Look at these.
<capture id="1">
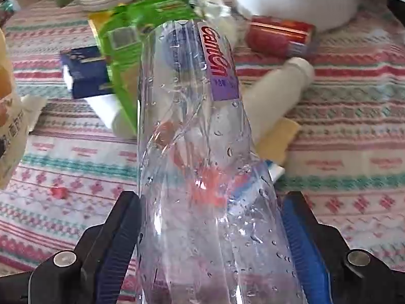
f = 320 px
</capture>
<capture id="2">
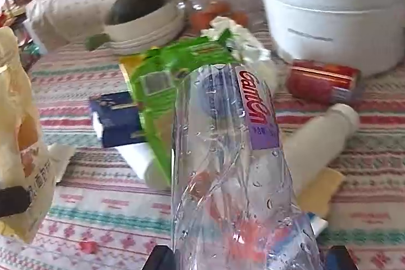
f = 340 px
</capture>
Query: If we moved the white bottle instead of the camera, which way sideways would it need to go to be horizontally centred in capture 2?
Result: left
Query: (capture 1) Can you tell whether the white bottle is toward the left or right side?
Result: right
